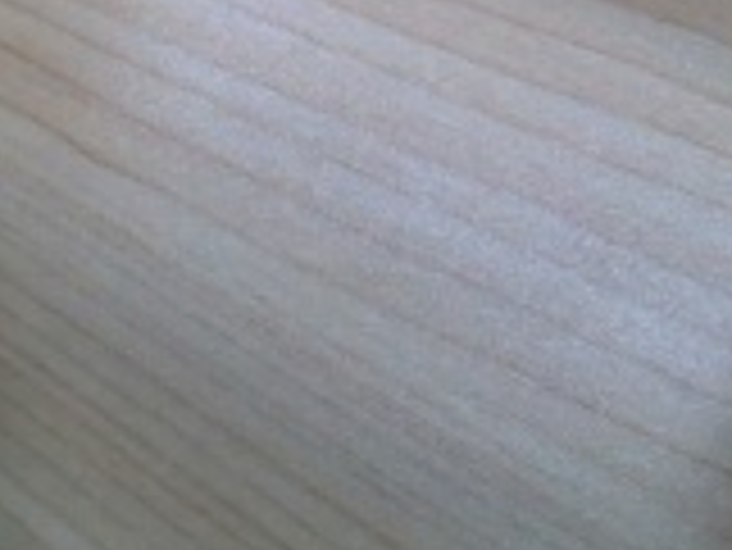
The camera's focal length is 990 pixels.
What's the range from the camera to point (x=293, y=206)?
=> ~10.7 cm.
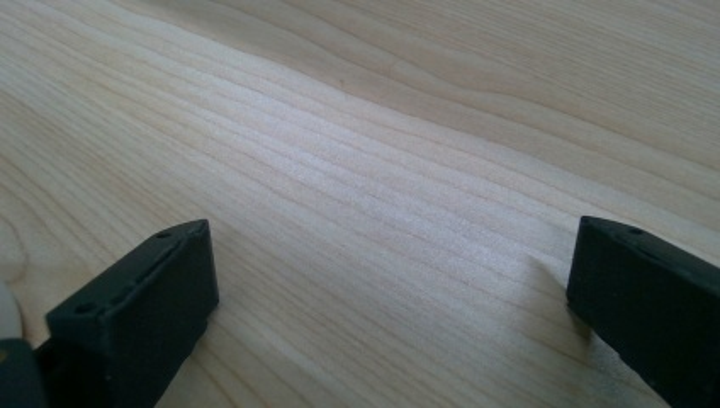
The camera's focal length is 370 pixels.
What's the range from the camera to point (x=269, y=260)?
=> ~10.2 cm.
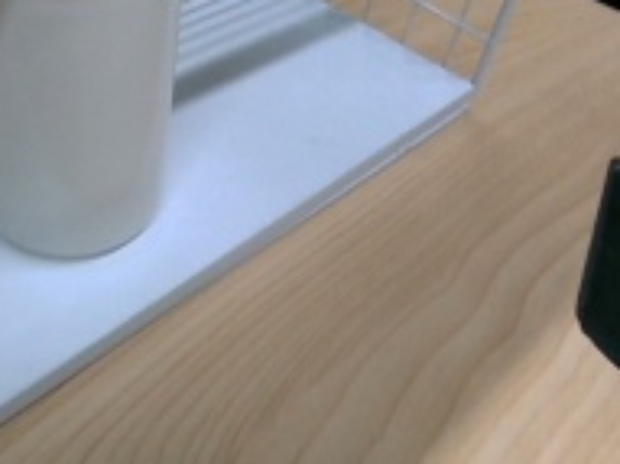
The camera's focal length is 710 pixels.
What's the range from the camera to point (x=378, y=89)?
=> ~33.8 cm.
